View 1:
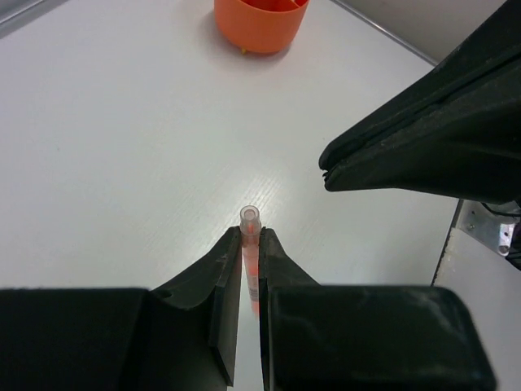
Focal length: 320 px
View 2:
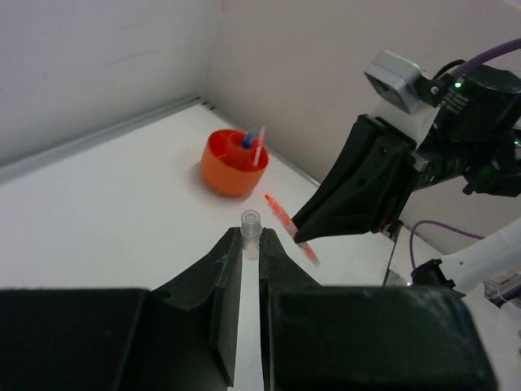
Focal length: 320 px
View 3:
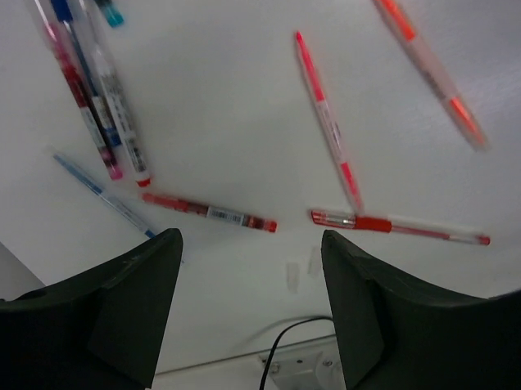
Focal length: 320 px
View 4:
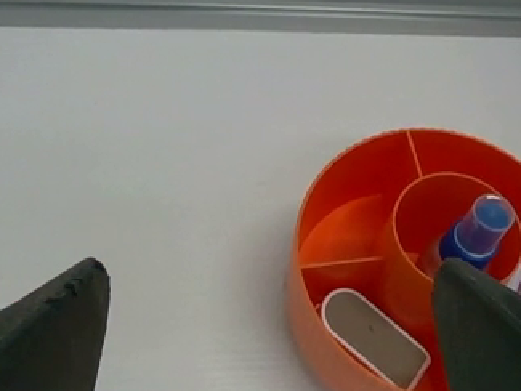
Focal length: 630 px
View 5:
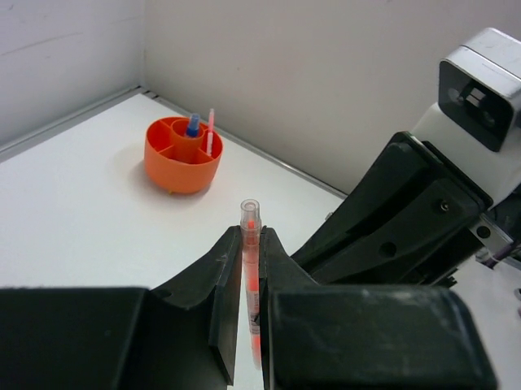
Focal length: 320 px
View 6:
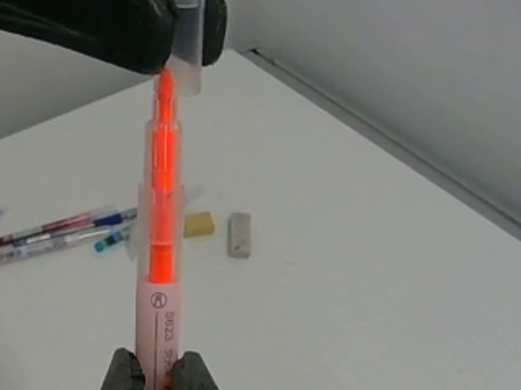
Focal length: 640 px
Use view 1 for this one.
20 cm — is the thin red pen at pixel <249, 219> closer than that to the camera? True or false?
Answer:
true
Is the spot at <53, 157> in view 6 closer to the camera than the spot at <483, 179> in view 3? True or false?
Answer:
false
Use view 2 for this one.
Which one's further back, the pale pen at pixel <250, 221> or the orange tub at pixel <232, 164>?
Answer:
orange tub
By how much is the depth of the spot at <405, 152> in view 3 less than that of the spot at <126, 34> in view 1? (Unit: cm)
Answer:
26.3
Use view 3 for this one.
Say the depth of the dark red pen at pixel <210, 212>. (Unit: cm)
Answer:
26.1
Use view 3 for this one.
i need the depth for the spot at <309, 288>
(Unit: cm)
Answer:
30.5
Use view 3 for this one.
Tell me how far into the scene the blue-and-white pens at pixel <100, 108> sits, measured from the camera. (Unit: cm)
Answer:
22.5
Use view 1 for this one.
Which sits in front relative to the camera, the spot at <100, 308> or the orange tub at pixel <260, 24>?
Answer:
spot at <100, 308>
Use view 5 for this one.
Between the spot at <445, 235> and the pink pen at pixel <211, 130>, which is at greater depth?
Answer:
pink pen at pixel <211, 130>
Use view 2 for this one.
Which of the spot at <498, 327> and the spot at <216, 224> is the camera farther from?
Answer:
spot at <498, 327>
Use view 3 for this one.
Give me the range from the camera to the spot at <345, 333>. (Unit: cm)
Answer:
10.9
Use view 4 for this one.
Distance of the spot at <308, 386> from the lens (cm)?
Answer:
36.7
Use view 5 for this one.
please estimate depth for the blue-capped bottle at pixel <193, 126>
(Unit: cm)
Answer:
57.7
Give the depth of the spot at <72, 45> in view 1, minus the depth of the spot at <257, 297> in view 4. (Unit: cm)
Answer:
7.3
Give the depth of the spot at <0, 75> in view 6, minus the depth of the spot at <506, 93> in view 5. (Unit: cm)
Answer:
67.8
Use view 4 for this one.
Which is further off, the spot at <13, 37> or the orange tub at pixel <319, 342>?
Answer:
spot at <13, 37>
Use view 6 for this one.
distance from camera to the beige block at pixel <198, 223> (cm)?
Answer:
65.8
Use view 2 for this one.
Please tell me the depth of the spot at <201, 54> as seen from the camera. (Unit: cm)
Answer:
92.2
